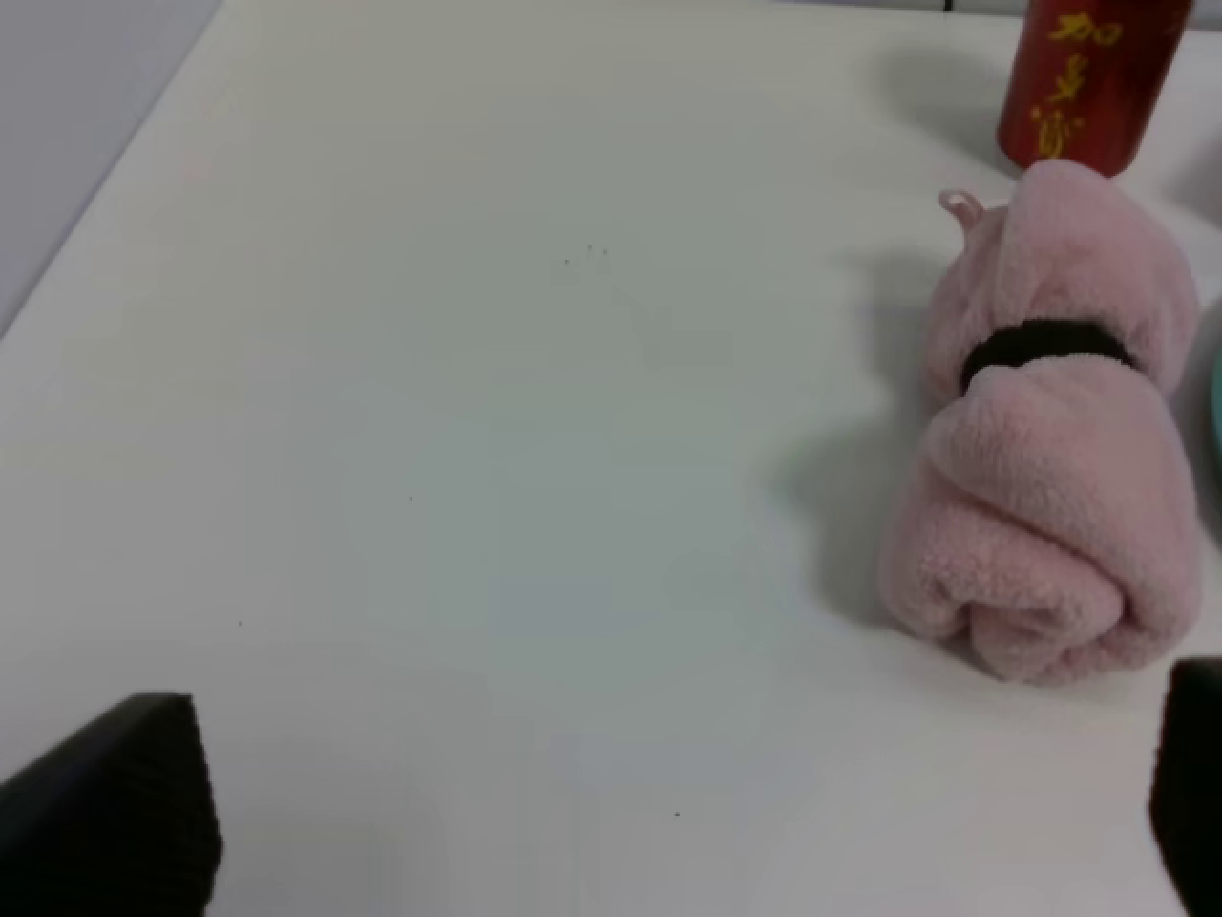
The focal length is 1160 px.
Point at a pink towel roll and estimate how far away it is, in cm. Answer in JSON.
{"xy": [1053, 442], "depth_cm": 33.0}
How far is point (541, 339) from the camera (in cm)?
49.0
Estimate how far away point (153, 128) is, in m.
0.59
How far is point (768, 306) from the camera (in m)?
0.50
